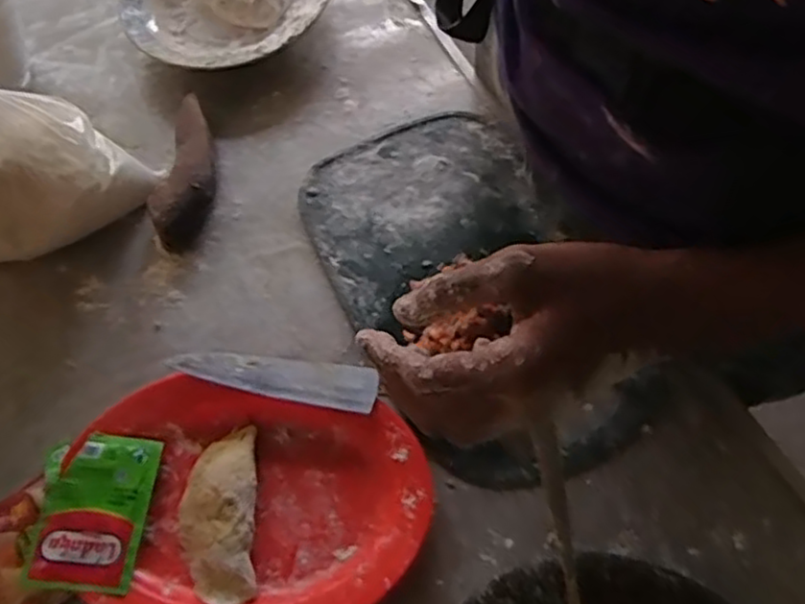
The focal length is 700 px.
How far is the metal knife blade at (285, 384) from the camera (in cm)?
46.9
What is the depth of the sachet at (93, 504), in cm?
43.7
